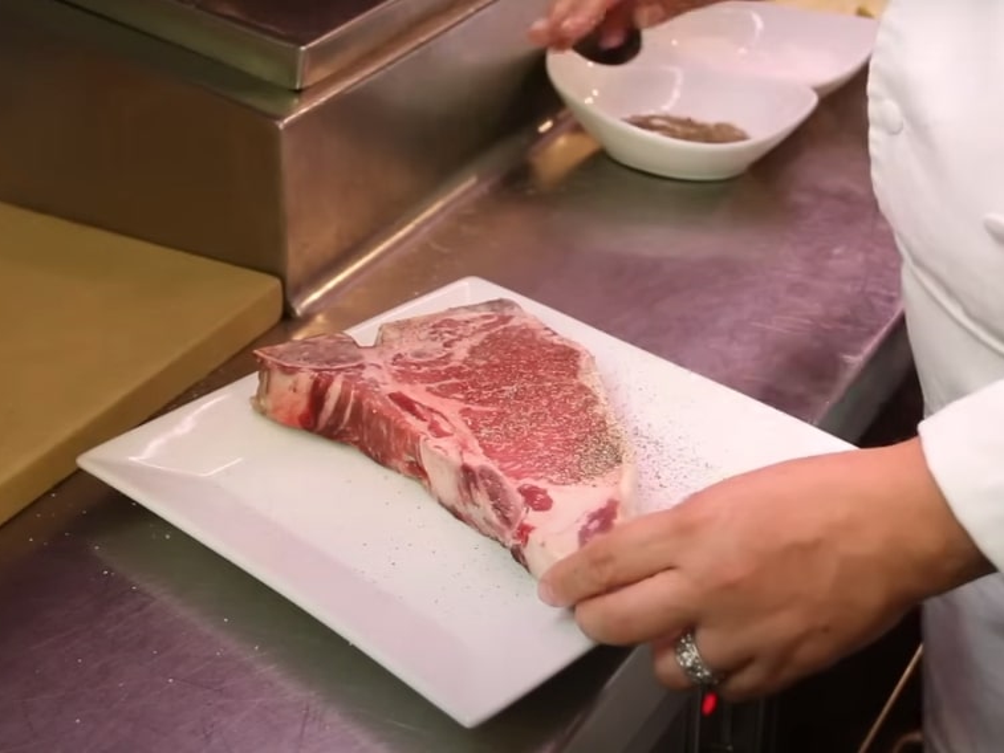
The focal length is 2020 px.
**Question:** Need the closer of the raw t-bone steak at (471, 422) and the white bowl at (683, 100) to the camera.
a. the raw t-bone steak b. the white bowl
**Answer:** a.

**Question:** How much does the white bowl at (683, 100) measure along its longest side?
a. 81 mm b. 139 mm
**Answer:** b.

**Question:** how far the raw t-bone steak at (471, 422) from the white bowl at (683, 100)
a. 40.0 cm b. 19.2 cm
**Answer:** a.

